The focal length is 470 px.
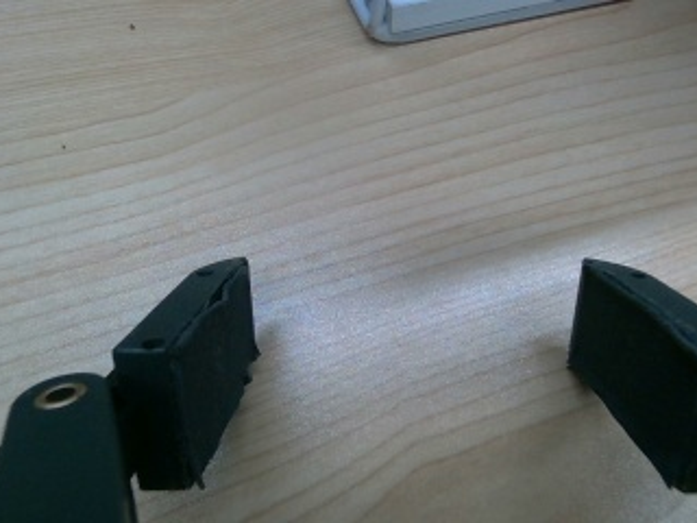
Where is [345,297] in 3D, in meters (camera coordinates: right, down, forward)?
(-0.001, 0.009, 0.113)

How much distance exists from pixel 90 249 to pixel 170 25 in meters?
0.09

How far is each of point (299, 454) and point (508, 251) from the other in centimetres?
6.9

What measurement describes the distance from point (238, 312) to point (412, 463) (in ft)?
0.15

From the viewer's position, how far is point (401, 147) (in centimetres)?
13.6

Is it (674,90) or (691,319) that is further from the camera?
(674,90)

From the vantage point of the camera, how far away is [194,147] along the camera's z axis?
0.14m

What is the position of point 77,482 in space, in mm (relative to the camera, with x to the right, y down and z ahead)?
(-28, 22, 49)

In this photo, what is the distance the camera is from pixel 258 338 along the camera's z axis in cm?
11.0

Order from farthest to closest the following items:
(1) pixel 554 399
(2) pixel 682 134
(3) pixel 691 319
(2) pixel 682 134
(1) pixel 554 399
(3) pixel 691 319

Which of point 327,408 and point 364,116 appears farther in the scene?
point 364,116

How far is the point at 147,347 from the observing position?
2.57 inches

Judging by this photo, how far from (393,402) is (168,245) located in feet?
0.22

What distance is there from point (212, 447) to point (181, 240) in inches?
2.49

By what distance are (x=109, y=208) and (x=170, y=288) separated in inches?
1.26

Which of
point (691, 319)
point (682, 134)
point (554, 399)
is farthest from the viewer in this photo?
point (682, 134)

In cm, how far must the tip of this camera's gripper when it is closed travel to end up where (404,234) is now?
1.7

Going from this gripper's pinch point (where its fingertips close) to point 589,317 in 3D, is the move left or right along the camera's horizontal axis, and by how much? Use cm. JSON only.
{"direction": "right", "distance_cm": 3.0}

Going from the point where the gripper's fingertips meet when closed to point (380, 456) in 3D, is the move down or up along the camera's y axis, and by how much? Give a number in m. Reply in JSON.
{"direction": "down", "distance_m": 0.032}

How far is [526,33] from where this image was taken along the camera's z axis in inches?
6.25

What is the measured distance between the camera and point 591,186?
0.13 meters

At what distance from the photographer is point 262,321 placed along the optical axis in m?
0.11

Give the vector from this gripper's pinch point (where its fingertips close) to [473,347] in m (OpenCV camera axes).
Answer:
(0.014, 0.012, -0.007)

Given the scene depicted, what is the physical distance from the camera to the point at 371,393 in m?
0.10

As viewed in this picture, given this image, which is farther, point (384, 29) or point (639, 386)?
point (384, 29)

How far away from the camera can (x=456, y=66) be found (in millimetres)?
152

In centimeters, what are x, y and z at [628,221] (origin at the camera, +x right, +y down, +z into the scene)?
(7.3, -1.1, 12.1)
